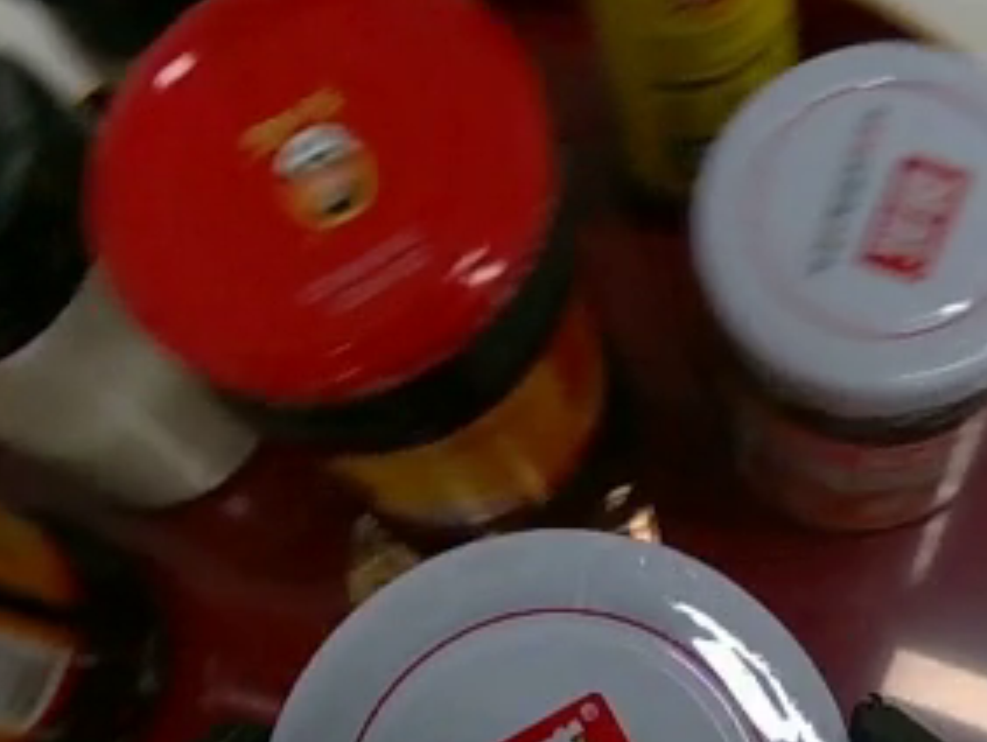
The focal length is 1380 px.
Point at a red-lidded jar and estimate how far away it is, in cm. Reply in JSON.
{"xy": [327, 180], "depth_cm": 18.9}
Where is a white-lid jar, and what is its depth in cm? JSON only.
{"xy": [894, 222], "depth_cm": 22.0}
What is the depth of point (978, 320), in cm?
21.6
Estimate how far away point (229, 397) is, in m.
0.193
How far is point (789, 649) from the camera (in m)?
0.139
